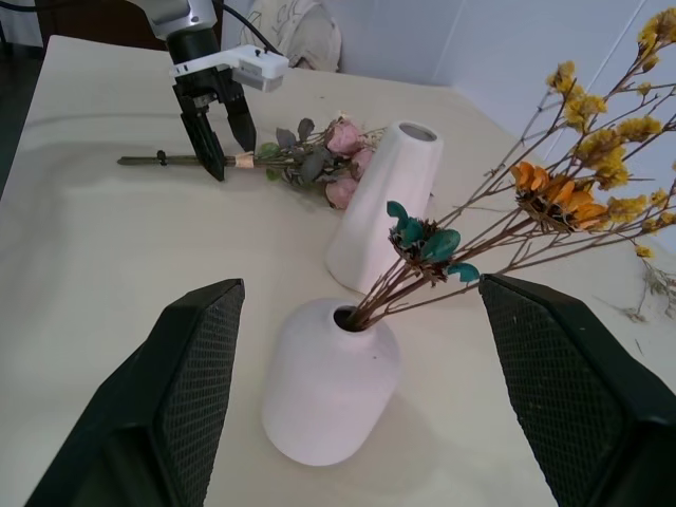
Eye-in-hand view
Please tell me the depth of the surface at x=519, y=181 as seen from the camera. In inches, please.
About 6.3 inches.
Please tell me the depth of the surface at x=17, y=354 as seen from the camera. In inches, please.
About 10.3 inches.
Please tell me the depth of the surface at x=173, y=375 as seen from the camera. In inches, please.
About 2.5 inches.
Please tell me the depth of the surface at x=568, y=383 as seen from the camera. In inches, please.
About 2.7 inches.
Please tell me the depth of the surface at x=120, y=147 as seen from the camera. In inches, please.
About 17.9 inches.
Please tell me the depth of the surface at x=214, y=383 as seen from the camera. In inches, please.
About 3.2 inches.
